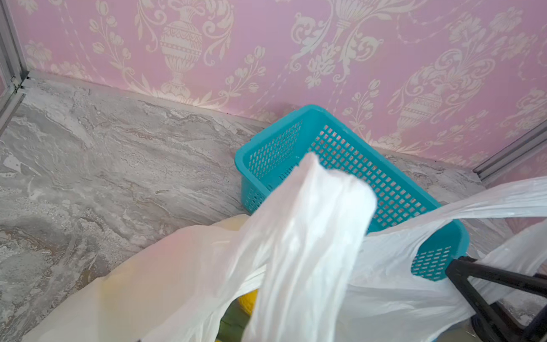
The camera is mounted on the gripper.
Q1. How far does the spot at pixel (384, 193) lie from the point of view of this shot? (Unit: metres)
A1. Depth: 0.587 metres.

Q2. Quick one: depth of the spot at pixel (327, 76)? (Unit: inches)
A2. I'd estimate 25.4 inches.

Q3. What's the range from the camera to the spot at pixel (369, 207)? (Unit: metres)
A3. Roughly 0.096 metres.

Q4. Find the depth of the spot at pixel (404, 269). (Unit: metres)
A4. Somewhere near 0.278 metres.

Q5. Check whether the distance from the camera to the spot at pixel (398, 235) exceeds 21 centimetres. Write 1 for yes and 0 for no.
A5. 1

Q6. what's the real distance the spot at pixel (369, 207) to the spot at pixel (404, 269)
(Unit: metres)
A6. That's roughly 0.215 metres.

